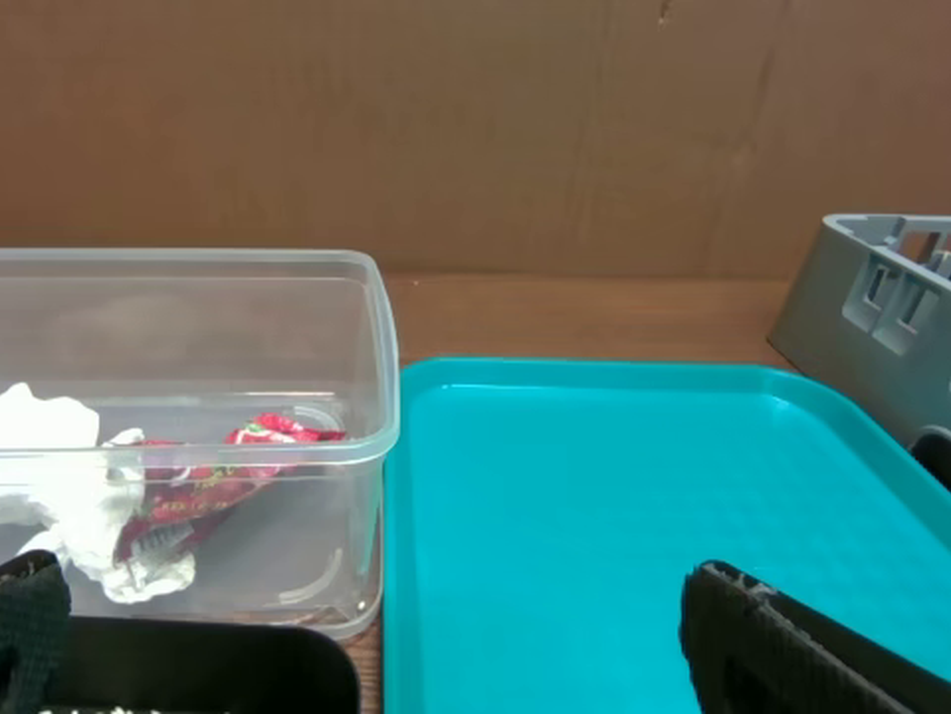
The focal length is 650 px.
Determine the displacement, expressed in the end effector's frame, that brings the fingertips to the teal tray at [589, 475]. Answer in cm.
12.1 cm right; 15.1 cm down; 23.3 cm forward
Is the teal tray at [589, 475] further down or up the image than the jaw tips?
up
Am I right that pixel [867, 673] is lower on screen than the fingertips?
yes
